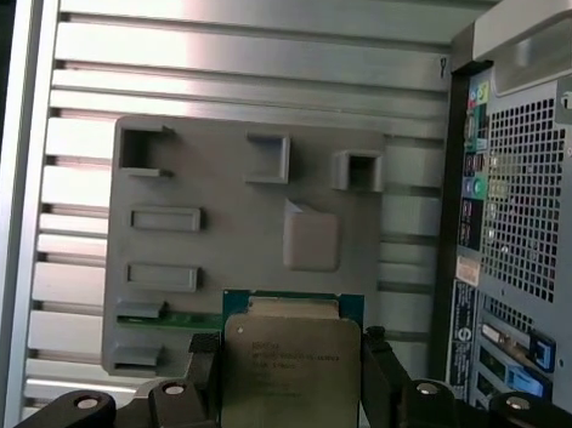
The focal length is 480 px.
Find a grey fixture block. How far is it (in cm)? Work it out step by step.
Position in the image: (310, 239)
Edge pixels: (311, 209), (311, 269)
Apparent size = 269 - 209 = 60 px
Physical size ≈ 3.1 cm
Distance from the camera = focal length · physical size / apparent size = 480 · 3.1 / 60 = 24.8 cm
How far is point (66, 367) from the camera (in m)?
0.392
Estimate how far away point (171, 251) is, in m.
0.385
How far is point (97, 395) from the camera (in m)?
0.107
